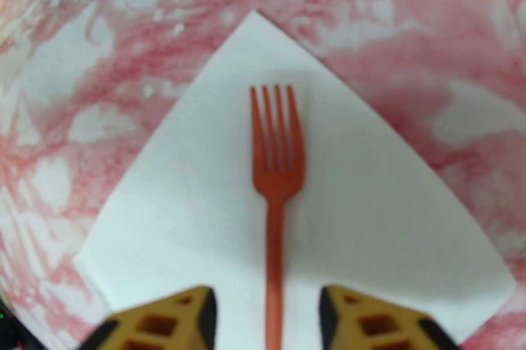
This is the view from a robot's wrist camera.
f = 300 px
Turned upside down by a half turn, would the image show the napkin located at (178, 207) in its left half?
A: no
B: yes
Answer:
A
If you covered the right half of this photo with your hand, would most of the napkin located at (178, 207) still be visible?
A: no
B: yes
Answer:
B
